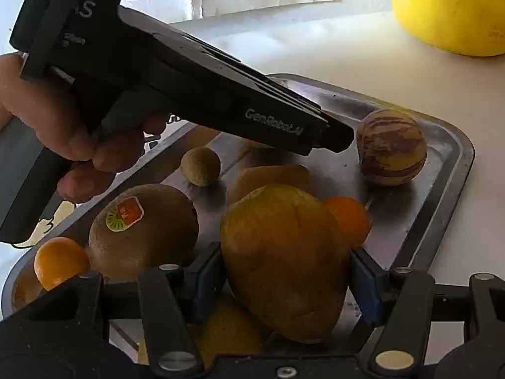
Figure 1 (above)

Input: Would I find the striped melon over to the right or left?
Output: right
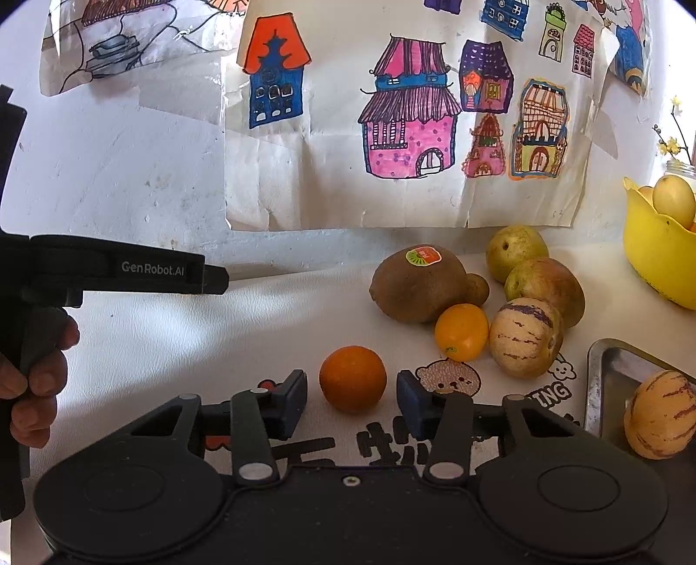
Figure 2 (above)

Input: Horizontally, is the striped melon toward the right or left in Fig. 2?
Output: right
